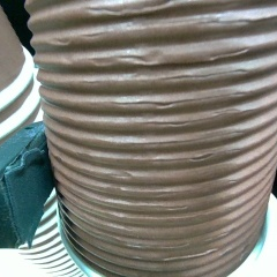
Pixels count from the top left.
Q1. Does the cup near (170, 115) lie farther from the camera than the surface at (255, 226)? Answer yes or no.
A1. No

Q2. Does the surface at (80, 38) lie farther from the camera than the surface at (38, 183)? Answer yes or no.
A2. No

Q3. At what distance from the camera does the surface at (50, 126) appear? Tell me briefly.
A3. Somewhere near 7.0cm.

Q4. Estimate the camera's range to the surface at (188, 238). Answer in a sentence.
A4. The depth is 6.8cm.

